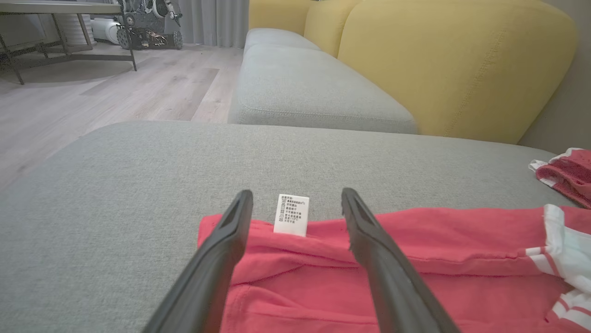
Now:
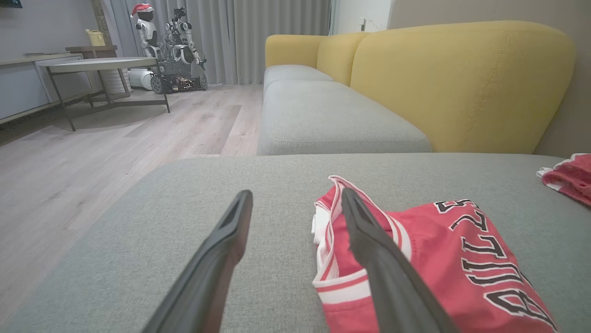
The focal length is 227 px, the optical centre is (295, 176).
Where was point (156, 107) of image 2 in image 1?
[121, 64]
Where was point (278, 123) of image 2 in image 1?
[252, 88]
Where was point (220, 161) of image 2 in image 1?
[173, 126]
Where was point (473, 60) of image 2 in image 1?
[473, 36]
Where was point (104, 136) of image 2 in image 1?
[57, 92]
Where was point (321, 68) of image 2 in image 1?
[307, 35]
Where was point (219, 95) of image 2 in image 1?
[195, 56]
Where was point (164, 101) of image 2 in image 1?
[130, 58]
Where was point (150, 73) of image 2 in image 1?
[117, 24]
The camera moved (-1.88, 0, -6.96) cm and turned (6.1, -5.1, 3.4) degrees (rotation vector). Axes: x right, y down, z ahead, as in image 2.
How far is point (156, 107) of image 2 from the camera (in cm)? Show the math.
In image 1: (121, 64)
Lens distortion: too large to triangulate
Estimated depth ≈ 221.9 cm
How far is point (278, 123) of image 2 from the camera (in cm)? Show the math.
In image 1: (252, 88)
Lens distortion: small
Corrected for the turn = (252, 88) rotated by (-6.1, 5.1, -3.4) degrees = (270, 118)
Shift in x = 270 - 278 = -8 px, too small to triangulate
Estimated depth ≈ 76.5 cm
